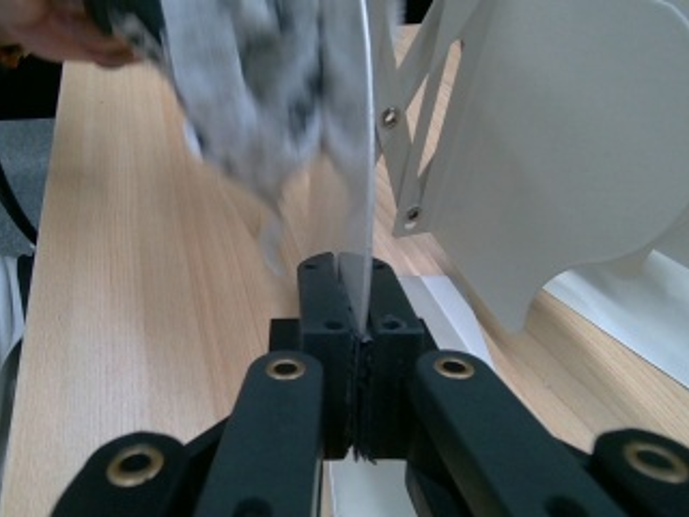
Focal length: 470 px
Work out how far the spot at (659,322) is from the camera's viewpoint.
Roughly 262 millimetres.
Which is nearer in depth, the spot at (24,158) or the spot at (500,132)?
The spot at (500,132).
Which is nearest the camera out of the spot at (207,248) and the spot at (539,393)?
The spot at (539,393).
Given the spot at (565,412) and the spot at (113,427), return the one farther from the camera.
The spot at (565,412).
